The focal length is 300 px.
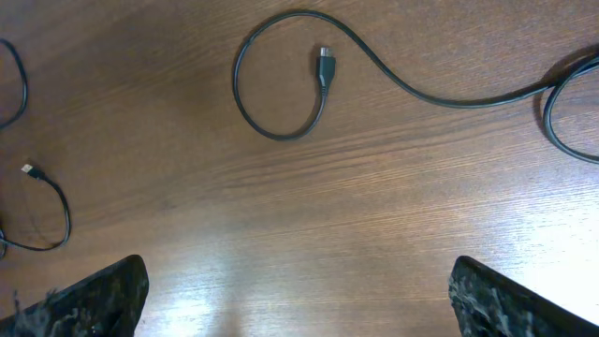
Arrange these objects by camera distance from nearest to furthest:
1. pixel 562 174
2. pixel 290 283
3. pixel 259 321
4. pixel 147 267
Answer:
1. pixel 562 174
2. pixel 290 283
3. pixel 259 321
4. pixel 147 267

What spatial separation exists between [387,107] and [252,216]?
222 mm

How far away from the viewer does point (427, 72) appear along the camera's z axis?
12.34 inches

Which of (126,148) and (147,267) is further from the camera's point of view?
(147,267)

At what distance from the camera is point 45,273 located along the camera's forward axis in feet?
1.896

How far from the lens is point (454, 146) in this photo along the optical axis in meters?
0.318

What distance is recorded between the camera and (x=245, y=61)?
1.226 ft

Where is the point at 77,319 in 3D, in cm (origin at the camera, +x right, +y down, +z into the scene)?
(-4.9, 3.4, 6.7)

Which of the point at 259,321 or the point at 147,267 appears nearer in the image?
the point at 259,321

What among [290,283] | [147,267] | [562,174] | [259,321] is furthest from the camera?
[147,267]

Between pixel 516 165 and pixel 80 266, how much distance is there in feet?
2.230

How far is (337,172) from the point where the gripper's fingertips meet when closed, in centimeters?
27.4

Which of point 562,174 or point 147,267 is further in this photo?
point 147,267

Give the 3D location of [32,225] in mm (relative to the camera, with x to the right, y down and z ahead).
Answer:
(-496, 109, 564)

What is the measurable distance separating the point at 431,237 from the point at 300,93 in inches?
8.81

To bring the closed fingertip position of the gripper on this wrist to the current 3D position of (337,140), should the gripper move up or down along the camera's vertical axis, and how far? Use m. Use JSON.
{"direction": "up", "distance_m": 0.066}

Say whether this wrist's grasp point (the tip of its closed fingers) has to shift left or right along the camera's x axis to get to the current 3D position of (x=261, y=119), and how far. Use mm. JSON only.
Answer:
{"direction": "left", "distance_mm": 44}

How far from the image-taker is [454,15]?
11.69 inches

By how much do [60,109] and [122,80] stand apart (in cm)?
14.2

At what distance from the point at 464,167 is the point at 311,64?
0.202 metres

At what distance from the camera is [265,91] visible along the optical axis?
373 millimetres

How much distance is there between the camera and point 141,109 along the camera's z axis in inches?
17.19

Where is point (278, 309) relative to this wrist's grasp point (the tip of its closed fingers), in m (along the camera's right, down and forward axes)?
(-0.026, 0.165, 0.331)

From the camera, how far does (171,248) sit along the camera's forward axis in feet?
1.530

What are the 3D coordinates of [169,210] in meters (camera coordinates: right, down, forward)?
(-0.190, 0.064, 0.454)

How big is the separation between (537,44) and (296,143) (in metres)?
0.258

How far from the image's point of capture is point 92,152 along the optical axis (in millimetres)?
483
